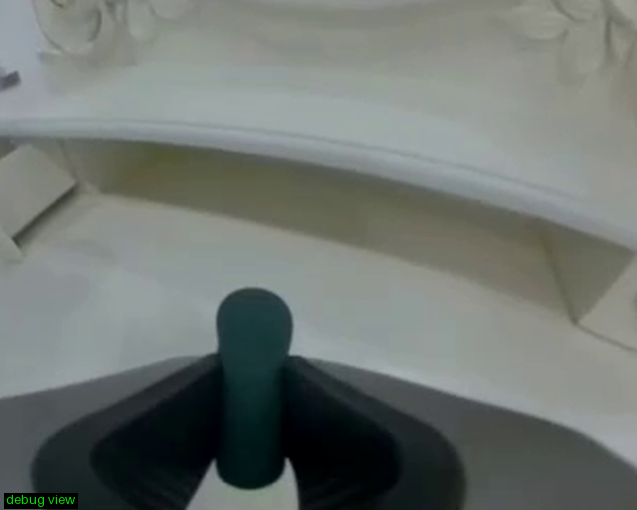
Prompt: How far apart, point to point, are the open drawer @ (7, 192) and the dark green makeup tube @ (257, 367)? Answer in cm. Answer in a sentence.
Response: The distance of the open drawer @ (7, 192) from the dark green makeup tube @ (257, 367) is about 23.4 centimeters.

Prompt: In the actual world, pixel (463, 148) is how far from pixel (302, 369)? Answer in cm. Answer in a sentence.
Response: The vector from pixel (463, 148) to pixel (302, 369) has a length of 11.6 centimeters.

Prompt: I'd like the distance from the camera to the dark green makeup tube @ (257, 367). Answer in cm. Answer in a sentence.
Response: The camera sees the dark green makeup tube @ (257, 367) at a depth of 10.2 centimeters.

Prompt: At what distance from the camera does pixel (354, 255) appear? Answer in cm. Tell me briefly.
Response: The distance between the lens and pixel (354, 255) is 21.5 centimeters.

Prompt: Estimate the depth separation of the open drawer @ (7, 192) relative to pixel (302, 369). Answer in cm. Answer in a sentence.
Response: The open drawer @ (7, 192) is farther from the camera than pixel (302, 369) by 6.6 centimeters.

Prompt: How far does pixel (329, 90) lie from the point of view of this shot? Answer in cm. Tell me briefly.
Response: The range from the camera to pixel (329, 90) is 18.6 centimeters.

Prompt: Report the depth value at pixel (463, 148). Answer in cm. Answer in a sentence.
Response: The estimated depth of pixel (463, 148) from the camera is 13.7 centimeters.

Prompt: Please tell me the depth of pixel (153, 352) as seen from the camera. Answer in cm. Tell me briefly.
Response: Pixel (153, 352) sits 15.9 centimeters from the camera.

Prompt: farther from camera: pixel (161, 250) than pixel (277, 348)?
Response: yes

